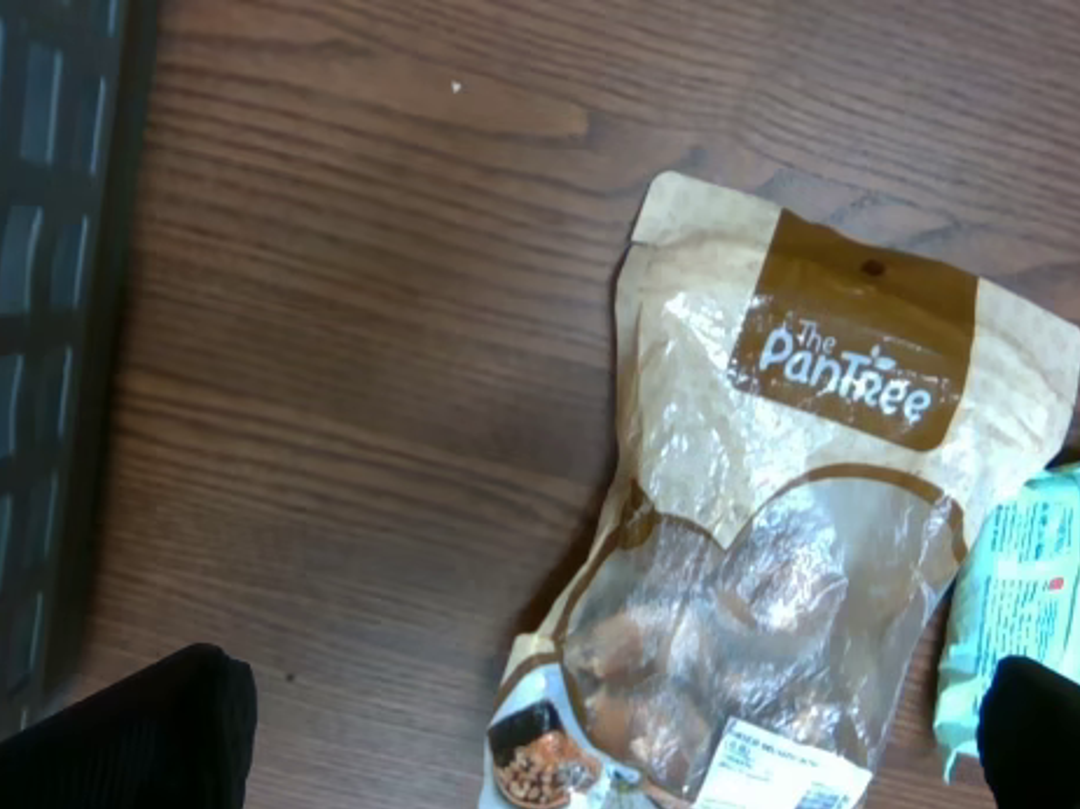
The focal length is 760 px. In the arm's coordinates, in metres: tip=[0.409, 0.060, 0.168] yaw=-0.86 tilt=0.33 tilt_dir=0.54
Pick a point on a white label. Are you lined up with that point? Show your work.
White label: at (784, 786)
Where the gripper would land: (576, 454)
Offset right in the picture: about 0.069 m
Offset up in the picture: about -0.104 m
Picture right, in the arm's axes = (cos(yaw), sin(yaw)) = (cos(-0.86), sin(-0.86)) = (0.652, -0.758)
Picture up, in the arm's axes = (-sin(yaw), cos(yaw)) = (0.758, 0.652)
Move = offset right * picture right + offset up * picture up = 0.069 * (0.652, -0.758) + (-0.104) * (0.758, 0.652) = (-0.034, -0.120) m
Target = tip + move = (0.409, 0.060) + (-0.034, -0.120) = (0.375, -0.060) m
Distance to move = sqrt((-0.034)^2 + (-0.120)^2) = 0.125 m
Lined up (within 0.02 m)? 0.125 >= 0.02, so no
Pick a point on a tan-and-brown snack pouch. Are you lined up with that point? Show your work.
Tan-and-brown snack pouch: at (847, 384)
Where the gripper would land: (576, 454)
Offset right in the picture: about 0.082 m
Offset up in the picture: about 0.028 m
Picture right, in the arm's axes = (cos(yaw), sin(yaw)) = (cos(-0.86), sin(-0.86)) = (0.652, -0.758)
Picture up, in the arm's axes = (-sin(yaw), cos(yaw)) = (0.758, 0.652)
Move = offset right * picture right + offset up * picture up = 0.082 * (0.652, -0.758) + 0.028 * (0.758, 0.652) = (0.075, -0.044) m
Target = tip + move = (0.409, 0.060) + (0.075, -0.044) = (0.484, 0.016) m
Distance to move = sqrt(0.075^2 + (-0.044)^2) = 0.087 m
Lined up (within 0.02 m)? 0.087 >= 0.02, so no
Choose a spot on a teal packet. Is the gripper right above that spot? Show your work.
Teal packet: at (1069, 576)
Where the gripper would land: (576, 454)
Offset right in the picture: about 0.166 m
Offset up in the picture: about -0.036 m
Picture right, in the arm's axes = (cos(yaw), sin(yaw)) = (cos(-0.86), sin(-0.86)) = (0.652, -0.758)
Picture up, in the arm's axes = (-sin(yaw), cos(yaw)) = (0.758, 0.652)
Move = offset right * picture right + offset up * picture up = 0.166 * (0.652, -0.758) + (-0.036) * (0.758, 0.652) = (0.081, -0.149) m
Target = tip + move = (0.409, 0.060) + (0.081, -0.149) = (0.490, -0.089) m
Distance to move = sqrt(0.081^2 + (-0.149)^2) = 0.170 m
Lined up (within 0.02 m)? 0.170 >= 0.02, so no
